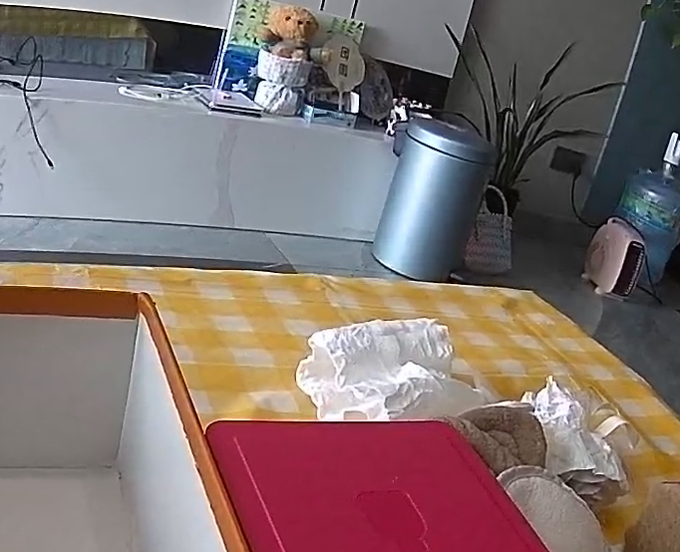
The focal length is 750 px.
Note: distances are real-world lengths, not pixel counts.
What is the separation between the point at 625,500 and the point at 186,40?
1715mm

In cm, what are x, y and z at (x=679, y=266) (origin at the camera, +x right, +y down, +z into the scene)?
(140.4, -8.5, 285.4)

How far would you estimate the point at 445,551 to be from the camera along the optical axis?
243mm

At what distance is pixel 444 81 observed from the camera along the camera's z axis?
7.422 feet

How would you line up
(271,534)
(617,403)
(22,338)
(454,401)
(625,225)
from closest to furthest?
1. (271,534)
2. (22,338)
3. (454,401)
4. (617,403)
5. (625,225)

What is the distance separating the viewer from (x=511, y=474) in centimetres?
39.6

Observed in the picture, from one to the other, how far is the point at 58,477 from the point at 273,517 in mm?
188

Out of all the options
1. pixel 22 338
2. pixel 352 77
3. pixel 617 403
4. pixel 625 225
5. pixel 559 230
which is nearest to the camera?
pixel 22 338

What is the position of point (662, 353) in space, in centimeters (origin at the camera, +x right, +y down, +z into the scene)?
(95.5, 19.0, 204.3)

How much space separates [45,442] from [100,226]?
142.3 centimetres

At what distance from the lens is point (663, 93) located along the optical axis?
2.648 metres

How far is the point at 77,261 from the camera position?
151.2cm

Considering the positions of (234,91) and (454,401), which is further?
(234,91)

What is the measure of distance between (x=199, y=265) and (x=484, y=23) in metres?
1.250

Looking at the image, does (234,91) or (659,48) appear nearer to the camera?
(234,91)

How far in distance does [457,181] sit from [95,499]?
1.602 meters

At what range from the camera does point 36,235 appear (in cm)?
157.9

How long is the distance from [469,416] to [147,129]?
142.5cm

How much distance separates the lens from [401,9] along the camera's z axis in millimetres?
2098

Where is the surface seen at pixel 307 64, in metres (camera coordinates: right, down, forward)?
(-0.069, -0.553, 1.894)

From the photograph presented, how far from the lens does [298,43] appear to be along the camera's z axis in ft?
6.232

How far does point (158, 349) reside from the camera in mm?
317

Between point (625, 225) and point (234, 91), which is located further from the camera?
point (625, 225)
